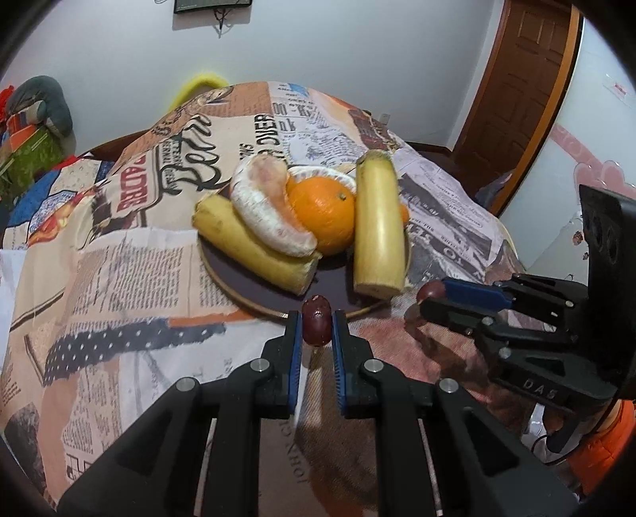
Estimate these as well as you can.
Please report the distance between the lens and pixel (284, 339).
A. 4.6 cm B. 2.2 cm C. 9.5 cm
C

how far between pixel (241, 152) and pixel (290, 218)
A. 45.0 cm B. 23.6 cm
B

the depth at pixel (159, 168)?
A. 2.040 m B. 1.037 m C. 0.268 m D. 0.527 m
C

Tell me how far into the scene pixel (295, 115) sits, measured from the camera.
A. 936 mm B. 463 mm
B

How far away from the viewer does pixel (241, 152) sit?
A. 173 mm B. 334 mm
B

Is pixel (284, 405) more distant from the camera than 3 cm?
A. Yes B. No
A

